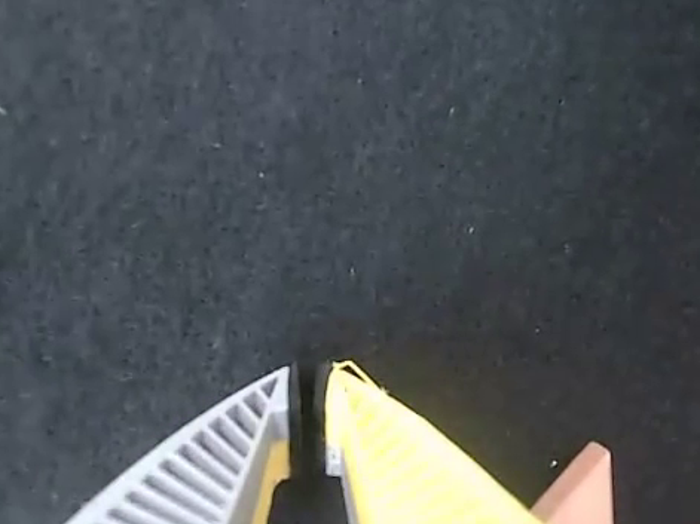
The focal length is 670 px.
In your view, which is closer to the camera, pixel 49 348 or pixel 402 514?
pixel 402 514

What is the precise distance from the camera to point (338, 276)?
12.0 cm

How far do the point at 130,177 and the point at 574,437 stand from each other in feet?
0.30

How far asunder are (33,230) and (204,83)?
0.129ft

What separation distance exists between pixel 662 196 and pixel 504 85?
0.113 feet

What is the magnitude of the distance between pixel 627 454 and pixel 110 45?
11.7 cm

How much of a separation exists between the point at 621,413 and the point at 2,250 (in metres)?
0.11

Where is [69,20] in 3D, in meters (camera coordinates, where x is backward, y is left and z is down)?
(-0.116, 0.048, -0.041)

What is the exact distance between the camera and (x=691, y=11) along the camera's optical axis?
123mm

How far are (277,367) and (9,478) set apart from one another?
5.1 cm

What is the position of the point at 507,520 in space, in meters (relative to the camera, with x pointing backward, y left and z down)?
(-0.089, -0.021, 0.034)

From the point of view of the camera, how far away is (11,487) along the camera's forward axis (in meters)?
0.12

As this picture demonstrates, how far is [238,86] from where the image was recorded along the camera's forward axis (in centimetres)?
11.9

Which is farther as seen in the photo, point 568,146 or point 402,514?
point 568,146

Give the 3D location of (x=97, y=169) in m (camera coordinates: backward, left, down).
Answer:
(-0.117, 0.044, -0.016)

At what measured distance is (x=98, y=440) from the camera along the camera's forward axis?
0.387 feet

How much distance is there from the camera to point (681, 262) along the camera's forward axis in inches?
4.88

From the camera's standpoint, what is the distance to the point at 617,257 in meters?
0.12

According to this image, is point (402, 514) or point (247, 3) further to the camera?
point (247, 3)

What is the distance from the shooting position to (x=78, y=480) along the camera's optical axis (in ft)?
0.39

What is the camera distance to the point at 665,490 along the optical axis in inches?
4.91
